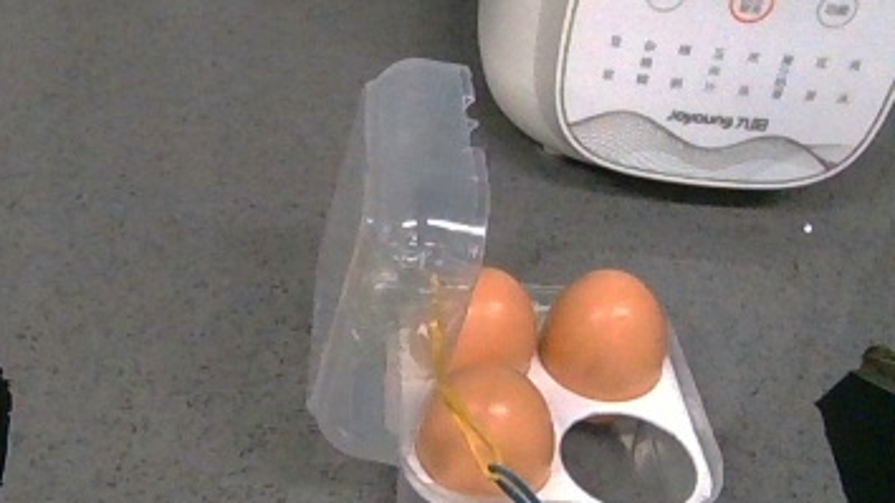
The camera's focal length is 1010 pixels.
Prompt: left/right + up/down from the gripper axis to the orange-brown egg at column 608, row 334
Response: 0.082 metres to the right / 0.140 metres down

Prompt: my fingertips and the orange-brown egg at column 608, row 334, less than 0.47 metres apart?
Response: Yes

